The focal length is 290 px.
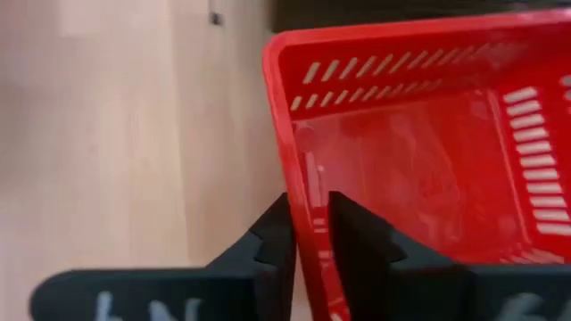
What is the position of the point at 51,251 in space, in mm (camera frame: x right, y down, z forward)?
(-187, 72, 228)

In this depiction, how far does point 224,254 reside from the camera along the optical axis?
0.06m

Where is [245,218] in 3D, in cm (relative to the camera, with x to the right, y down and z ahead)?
(-3.7, 5.2, 26.4)

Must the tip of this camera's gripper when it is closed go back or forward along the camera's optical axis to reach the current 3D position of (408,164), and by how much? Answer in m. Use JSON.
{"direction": "forward", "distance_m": 0.074}

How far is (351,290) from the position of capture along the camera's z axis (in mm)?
82

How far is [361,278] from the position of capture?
0.245 feet

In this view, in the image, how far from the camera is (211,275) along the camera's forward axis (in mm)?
34

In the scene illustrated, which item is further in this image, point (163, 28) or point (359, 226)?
point (163, 28)

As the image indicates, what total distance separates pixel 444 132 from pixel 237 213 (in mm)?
179

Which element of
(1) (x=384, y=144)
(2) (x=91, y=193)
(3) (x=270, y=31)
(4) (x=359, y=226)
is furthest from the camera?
(3) (x=270, y=31)

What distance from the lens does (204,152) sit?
0.865ft

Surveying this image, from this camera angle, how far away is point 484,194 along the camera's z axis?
7.55 inches

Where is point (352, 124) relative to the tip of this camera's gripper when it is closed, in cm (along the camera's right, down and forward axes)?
(3.1, -4.2, 7.0)

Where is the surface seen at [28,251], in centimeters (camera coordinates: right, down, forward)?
(-20.2, 7.1, 22.4)

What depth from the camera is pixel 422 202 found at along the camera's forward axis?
18.3 cm

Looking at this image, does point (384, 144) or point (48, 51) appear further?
point (48, 51)

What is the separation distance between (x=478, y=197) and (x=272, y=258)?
0.18m

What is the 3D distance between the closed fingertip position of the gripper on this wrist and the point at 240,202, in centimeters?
16.5

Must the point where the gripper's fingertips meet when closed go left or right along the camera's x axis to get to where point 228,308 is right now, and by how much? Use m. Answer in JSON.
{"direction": "left", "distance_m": 0.017}

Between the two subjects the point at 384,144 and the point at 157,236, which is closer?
the point at 384,144

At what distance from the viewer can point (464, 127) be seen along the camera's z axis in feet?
0.63

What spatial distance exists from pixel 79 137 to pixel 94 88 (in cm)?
4.5

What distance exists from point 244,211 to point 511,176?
0.21 metres

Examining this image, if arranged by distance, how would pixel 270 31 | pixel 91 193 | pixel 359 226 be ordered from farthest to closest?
pixel 270 31 → pixel 91 193 → pixel 359 226

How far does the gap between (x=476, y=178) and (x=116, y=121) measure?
0.29 meters

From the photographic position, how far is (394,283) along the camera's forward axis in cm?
5.8

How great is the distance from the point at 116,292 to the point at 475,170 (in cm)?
21.6
